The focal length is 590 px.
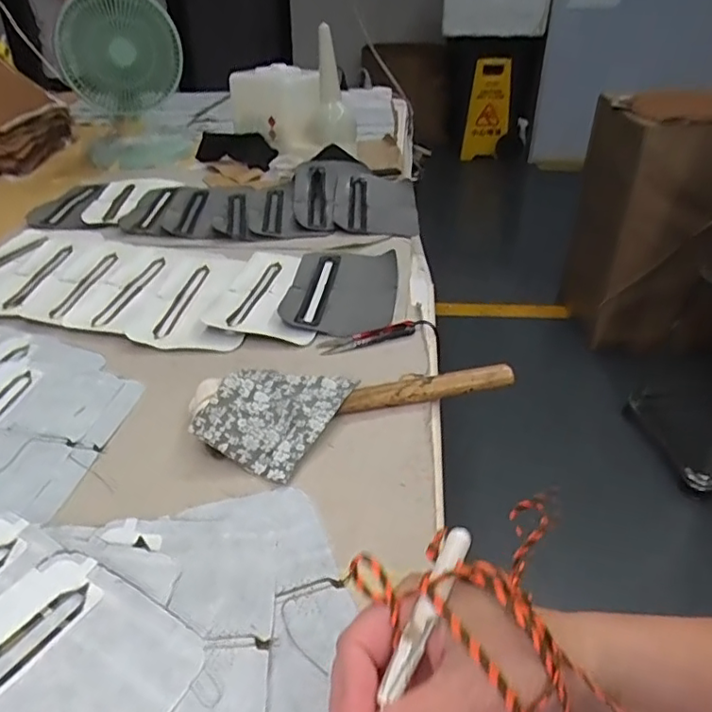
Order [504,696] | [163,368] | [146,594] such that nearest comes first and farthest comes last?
[504,696] → [146,594] → [163,368]

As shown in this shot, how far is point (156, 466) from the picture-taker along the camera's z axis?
486 millimetres

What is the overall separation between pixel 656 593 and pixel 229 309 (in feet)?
4.80

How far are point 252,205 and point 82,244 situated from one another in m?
0.27

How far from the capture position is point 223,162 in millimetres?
1219

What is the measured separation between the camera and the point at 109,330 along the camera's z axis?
2.098ft

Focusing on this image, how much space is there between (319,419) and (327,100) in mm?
898

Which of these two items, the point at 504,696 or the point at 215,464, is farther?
the point at 215,464

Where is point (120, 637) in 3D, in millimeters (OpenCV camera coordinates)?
(-137, 164, 345)

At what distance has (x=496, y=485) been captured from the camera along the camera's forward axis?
1626mm

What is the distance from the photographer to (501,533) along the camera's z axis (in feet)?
5.00

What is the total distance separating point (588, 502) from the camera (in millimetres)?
1585

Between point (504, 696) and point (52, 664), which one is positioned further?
point (52, 664)

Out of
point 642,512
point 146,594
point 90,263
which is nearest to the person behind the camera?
point 146,594

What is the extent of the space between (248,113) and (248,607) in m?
1.11

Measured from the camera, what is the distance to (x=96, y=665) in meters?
0.33

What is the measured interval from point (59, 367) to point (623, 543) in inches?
58.43

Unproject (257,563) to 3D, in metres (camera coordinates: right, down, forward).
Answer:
(-0.066, 0.138, 0.395)

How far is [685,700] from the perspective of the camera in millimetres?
276

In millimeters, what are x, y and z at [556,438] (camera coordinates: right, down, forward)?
(549, 226, 1621)

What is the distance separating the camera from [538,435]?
1625 mm

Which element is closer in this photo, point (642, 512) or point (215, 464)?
point (215, 464)

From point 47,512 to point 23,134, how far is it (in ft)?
3.45
